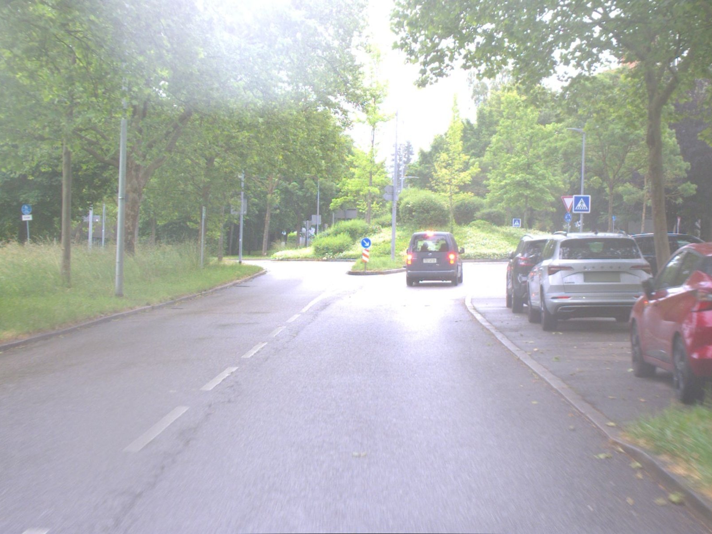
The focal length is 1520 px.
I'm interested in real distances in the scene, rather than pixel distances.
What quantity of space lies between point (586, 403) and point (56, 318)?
44.5ft

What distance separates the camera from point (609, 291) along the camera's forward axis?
945 inches

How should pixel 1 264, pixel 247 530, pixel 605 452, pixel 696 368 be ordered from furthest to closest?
pixel 1 264, pixel 696 368, pixel 605 452, pixel 247 530

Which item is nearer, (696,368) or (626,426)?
(626,426)

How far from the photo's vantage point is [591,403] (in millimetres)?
13566

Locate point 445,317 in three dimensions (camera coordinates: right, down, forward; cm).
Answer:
(168, 94, 2876)

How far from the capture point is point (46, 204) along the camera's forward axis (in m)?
61.9

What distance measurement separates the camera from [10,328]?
2260 cm

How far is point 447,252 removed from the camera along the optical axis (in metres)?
50.9

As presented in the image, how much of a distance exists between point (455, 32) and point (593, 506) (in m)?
19.1

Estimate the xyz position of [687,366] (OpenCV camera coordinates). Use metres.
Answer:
(2.99, 0.90, 13.77)

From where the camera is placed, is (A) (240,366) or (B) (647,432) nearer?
(B) (647,432)

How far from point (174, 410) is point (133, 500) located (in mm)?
4744

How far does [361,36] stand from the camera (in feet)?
144

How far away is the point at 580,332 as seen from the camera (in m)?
23.8

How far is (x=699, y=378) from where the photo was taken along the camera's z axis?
1335cm

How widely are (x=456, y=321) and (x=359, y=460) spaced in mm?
16850

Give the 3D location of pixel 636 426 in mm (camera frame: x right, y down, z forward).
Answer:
(2066, 1168, 11249)

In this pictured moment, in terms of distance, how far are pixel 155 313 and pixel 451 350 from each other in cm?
1129

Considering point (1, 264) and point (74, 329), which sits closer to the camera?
point (74, 329)

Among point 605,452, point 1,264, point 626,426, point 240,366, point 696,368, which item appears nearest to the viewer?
point 605,452

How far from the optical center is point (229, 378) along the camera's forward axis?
1683 cm

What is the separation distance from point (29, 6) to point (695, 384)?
14573mm
